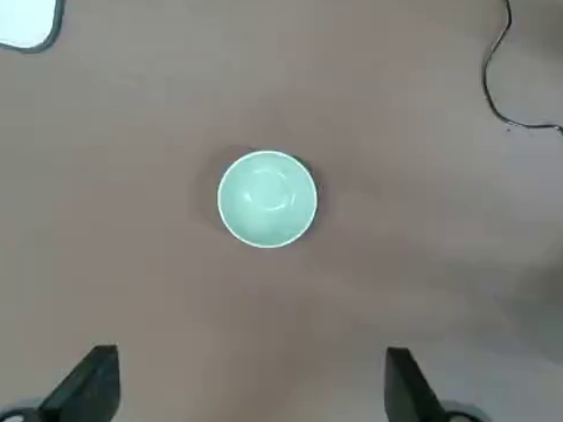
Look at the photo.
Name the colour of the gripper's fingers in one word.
Black

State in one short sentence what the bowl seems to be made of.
The bowl seems to be made of glazed ceramic.

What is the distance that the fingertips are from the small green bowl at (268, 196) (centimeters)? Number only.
44.9

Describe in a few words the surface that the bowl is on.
A plain, smooth brownish-grey surface

